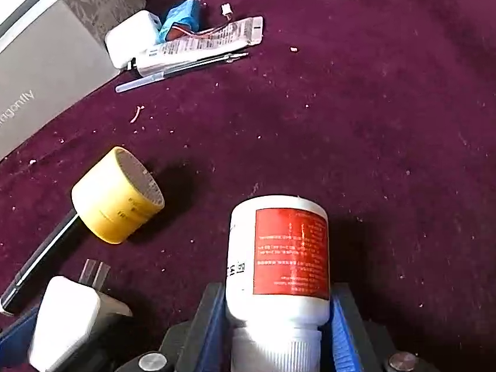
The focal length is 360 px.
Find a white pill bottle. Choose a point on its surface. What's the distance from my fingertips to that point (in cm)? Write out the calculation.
Where the fingertips would meet: at (277, 304), depth ≈ 12.9 cm
White pill bottle: at (278, 236), depth ≈ 10.7 cm
Forward = object depth − fingertip depth = 10.7 − 12.9 = -2.2 cm
Right of the fingertips ≈ 0.0 cm
Down from the fingertips ≈ -2.7 cm
Total distance = √(forward² + right² + down²) = √((-2.2)² + 0.0² + (-2.7)²) = 3.5 cm
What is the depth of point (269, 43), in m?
0.224
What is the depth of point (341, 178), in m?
0.151
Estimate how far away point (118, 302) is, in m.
0.153
